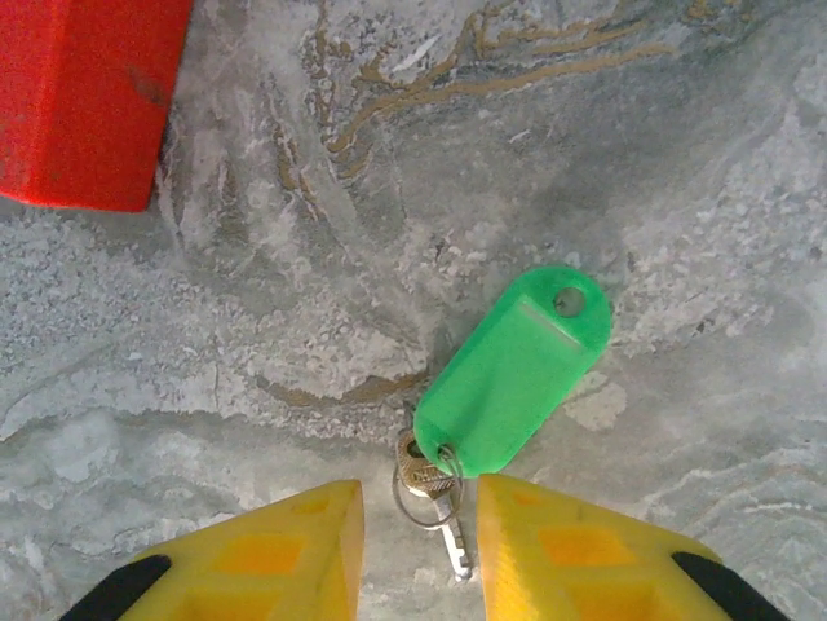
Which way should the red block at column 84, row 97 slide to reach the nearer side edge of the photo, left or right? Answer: left
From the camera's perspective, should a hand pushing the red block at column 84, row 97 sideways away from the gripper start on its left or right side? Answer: right
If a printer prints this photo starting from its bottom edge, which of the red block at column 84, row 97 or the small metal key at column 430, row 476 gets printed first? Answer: the small metal key
